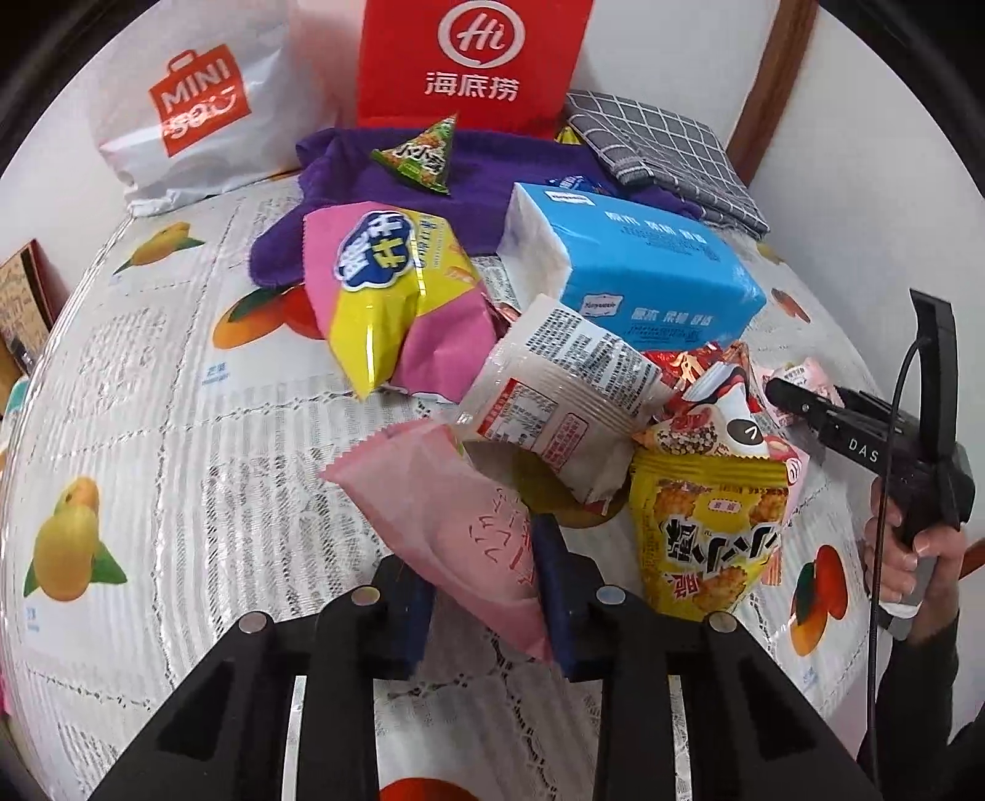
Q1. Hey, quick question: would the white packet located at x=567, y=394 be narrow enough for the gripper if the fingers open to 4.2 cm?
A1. No

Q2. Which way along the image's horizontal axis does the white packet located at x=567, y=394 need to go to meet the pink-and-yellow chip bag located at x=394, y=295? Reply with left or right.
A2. left

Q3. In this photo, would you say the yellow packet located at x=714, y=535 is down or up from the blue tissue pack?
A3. down

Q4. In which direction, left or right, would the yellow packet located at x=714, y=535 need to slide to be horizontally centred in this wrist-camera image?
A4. left

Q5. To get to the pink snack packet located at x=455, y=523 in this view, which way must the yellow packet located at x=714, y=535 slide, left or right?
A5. left

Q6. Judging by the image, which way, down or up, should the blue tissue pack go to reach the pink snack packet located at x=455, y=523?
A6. down

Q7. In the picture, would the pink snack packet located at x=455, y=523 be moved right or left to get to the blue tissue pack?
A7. right

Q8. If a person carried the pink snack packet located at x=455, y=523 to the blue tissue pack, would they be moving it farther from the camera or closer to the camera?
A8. farther

